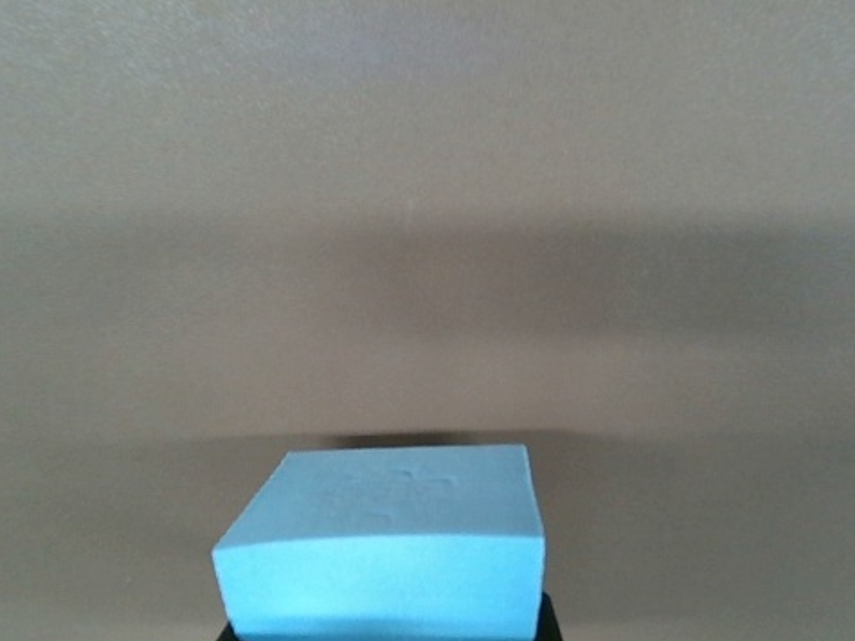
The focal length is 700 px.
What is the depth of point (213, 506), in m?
0.209
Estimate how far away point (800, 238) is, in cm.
18.5
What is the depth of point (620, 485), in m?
0.208
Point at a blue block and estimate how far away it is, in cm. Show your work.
Location: (382, 569)
Opposite edges: (233, 624), (535, 624)
Size in the image = 535 - 233 = 302 px
Physical size ≈ 5.8 cm
Distance = focal length * physical size / size in the image = 700 * 5.8 / 302 = 13.4 cm
